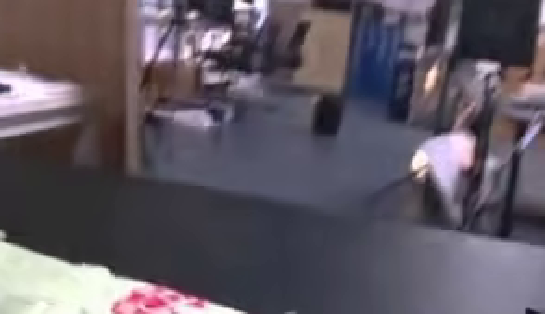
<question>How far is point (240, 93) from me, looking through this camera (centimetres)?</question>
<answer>about 683.3 cm</answer>
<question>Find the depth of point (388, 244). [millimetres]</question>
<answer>about 590 mm</answer>
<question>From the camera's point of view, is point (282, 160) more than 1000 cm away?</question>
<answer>no</answer>
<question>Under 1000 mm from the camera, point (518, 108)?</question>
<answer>no</answer>
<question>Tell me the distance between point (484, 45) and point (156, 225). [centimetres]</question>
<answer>about 184.8 cm</answer>
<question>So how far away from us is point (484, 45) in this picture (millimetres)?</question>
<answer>about 2148 mm</answer>
